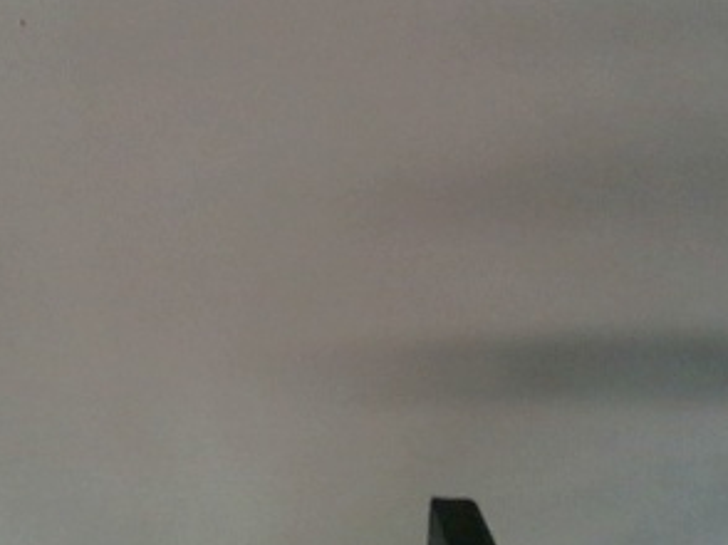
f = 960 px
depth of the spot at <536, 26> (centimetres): 52.6
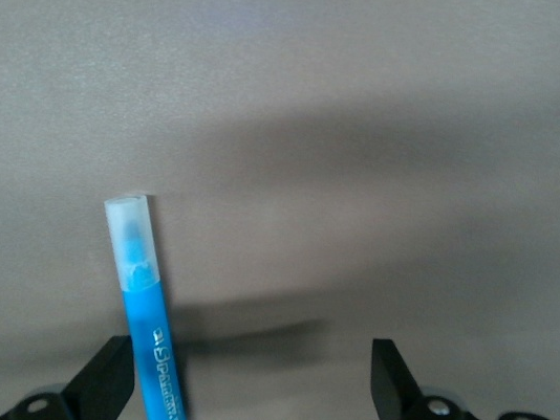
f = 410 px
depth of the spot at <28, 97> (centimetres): 15.1
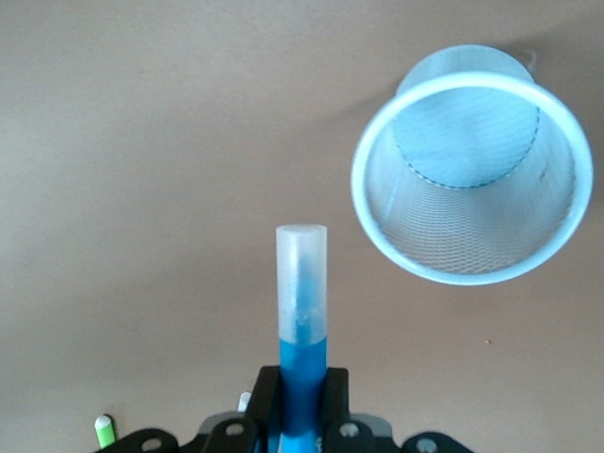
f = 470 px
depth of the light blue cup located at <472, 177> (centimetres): 26.4
